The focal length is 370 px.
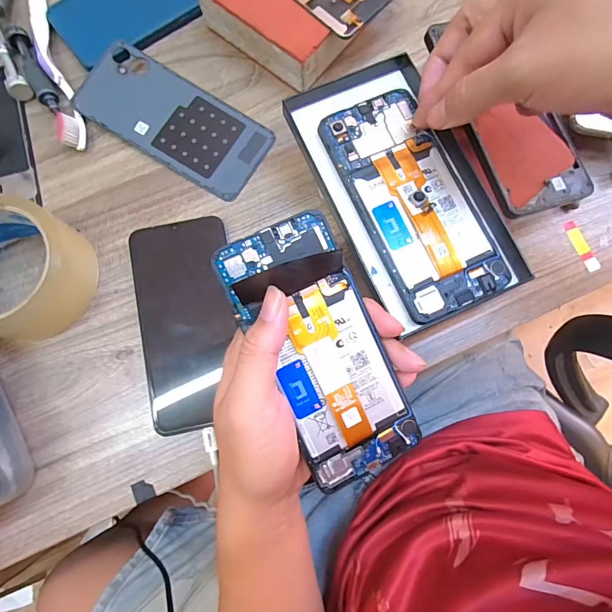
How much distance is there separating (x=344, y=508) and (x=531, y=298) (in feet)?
0.963

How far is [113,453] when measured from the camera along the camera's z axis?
27.7cm

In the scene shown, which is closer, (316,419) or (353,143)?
(316,419)

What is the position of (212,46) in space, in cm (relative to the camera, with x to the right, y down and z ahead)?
(-8.4, -23.4, 33.5)

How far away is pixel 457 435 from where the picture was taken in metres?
0.407

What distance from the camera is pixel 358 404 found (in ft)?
0.745

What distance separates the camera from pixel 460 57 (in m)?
0.220

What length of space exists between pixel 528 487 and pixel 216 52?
18.24 inches

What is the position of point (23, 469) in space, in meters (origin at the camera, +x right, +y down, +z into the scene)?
(-0.203, 0.118, 0.267)

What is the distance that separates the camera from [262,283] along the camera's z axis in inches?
8.12

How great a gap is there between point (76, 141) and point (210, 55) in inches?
5.48

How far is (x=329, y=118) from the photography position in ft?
0.882

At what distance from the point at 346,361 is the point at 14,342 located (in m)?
0.257

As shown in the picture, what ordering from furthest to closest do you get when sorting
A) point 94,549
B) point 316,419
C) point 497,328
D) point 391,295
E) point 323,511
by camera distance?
point 94,549, point 323,511, point 497,328, point 391,295, point 316,419

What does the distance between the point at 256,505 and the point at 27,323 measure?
221mm

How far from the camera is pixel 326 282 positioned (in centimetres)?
22.6

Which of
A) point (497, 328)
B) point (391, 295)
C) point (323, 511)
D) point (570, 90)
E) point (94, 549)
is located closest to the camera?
point (570, 90)

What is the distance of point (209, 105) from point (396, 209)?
191 mm

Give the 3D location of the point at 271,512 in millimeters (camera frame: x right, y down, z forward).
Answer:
(-22, 130, 235)

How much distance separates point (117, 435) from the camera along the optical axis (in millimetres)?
278

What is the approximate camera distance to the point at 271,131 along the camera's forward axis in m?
0.323

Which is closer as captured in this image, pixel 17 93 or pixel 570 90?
pixel 570 90

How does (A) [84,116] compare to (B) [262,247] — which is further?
(A) [84,116]
